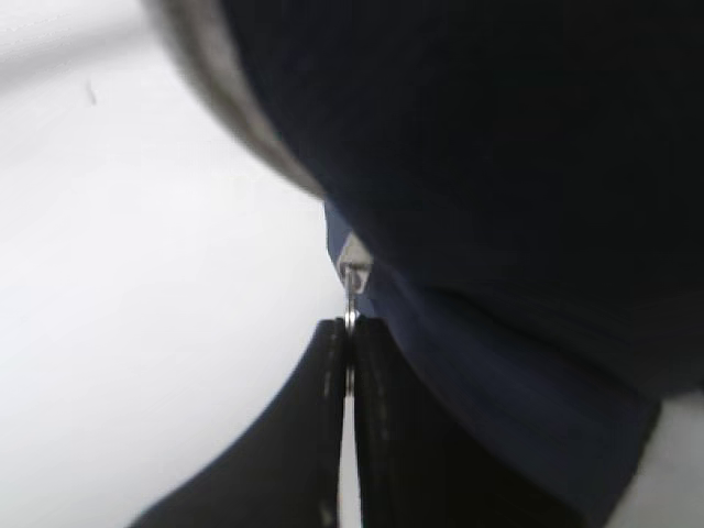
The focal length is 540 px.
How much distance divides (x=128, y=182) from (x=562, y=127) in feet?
0.871

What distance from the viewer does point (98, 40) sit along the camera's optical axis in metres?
0.413

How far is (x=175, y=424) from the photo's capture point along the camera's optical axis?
19.7 centimetres

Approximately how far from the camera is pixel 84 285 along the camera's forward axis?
0.812ft

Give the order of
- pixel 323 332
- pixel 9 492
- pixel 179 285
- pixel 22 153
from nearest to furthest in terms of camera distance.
pixel 323 332 < pixel 9 492 < pixel 179 285 < pixel 22 153

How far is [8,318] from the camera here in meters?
0.241

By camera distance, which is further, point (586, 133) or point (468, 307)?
point (468, 307)

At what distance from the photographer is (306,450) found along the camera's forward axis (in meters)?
0.071

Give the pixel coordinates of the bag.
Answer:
[495, 164]

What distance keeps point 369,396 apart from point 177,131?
27.2cm

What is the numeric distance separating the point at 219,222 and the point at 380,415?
200 mm

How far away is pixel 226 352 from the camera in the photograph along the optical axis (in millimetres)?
215

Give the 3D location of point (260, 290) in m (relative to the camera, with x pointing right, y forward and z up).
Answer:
(-0.041, 0.233, -0.021)

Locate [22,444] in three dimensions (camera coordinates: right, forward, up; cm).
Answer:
(-12.2, 20.0, -7.4)

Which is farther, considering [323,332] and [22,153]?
[22,153]

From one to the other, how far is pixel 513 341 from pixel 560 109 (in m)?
0.055

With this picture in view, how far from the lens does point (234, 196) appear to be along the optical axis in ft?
0.908

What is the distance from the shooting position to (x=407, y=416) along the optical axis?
8.0 cm
